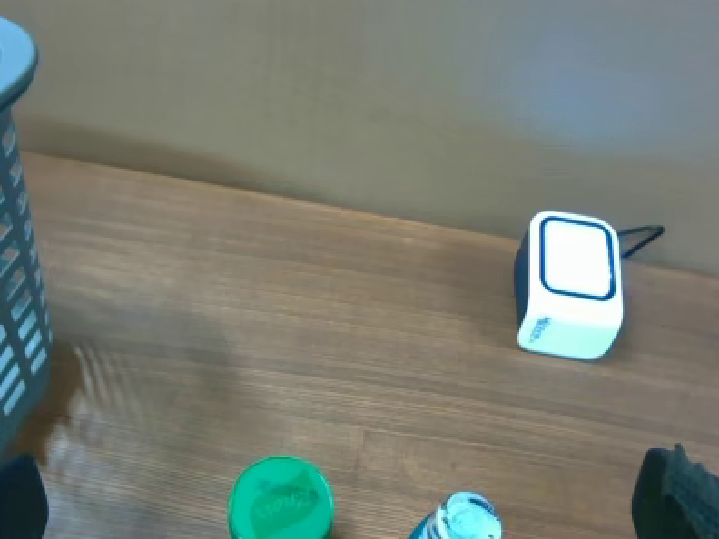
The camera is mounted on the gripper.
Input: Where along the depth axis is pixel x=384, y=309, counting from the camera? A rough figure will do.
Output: 60 cm
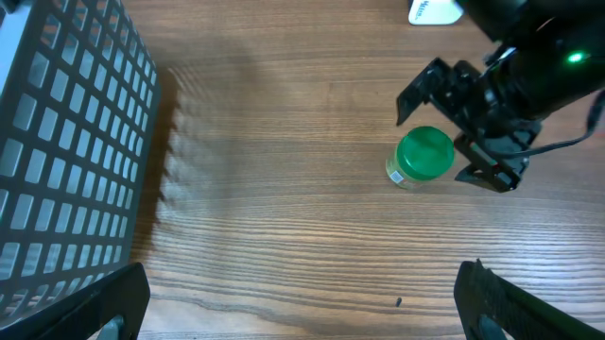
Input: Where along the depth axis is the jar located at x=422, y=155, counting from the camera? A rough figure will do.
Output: 37 cm
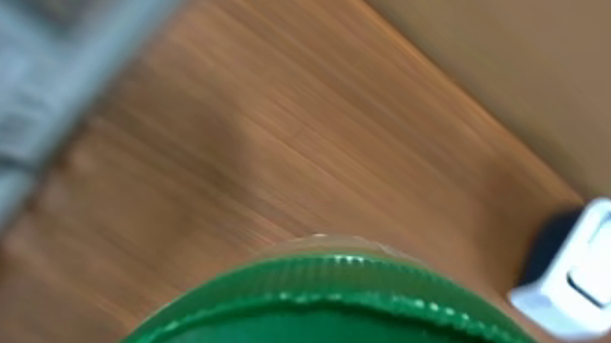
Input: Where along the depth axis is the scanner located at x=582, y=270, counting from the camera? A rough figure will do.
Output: 55 cm
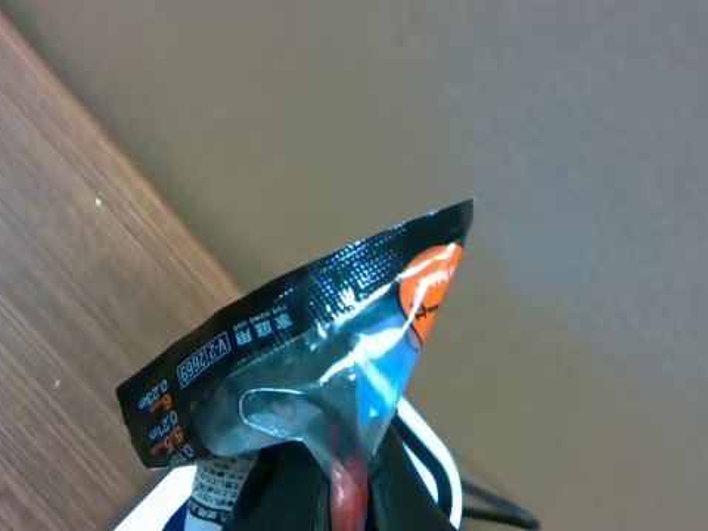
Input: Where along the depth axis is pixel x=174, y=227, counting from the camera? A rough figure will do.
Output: 26 cm
